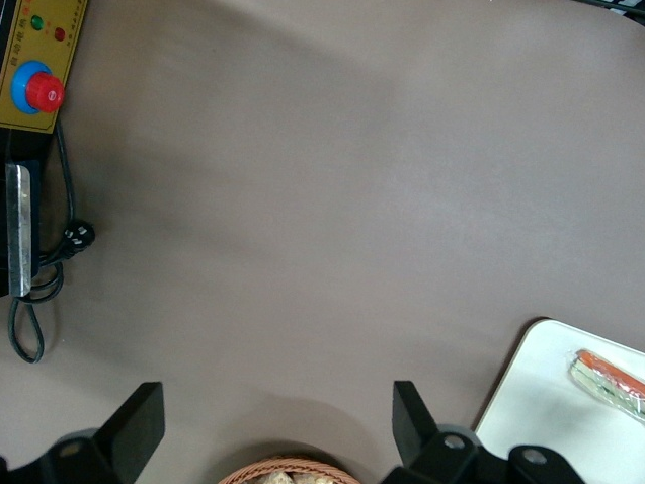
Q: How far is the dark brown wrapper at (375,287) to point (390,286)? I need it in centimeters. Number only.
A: not found
Q: Depth reading at point (26,444)? I need it in centimeters. Number only.
A: 59.8
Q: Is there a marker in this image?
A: nope
Q: what is distance of the sandwich to the camera
I need it in centimeters. Number only.
A: 48.6
Q: Point (627,431): more than 100 cm from the lens or not?
A: nope
